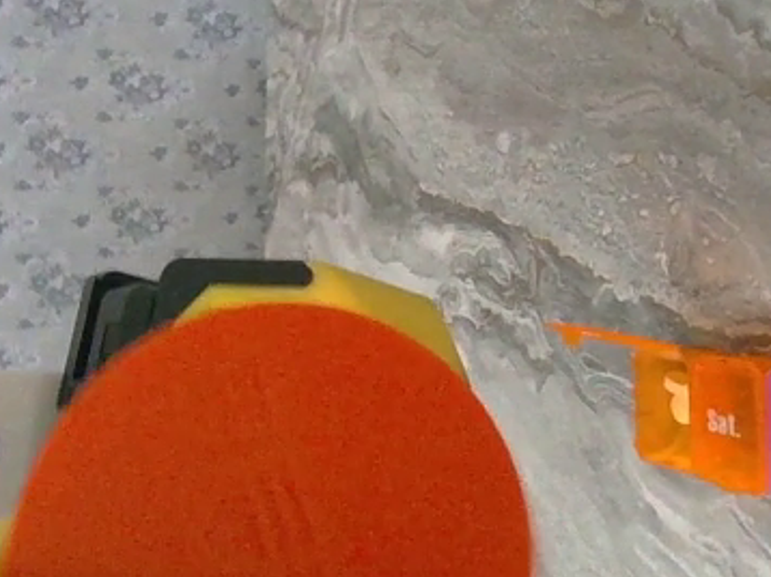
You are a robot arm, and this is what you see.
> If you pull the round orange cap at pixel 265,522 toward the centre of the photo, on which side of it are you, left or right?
Right.
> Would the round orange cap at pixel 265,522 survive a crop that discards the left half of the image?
No.
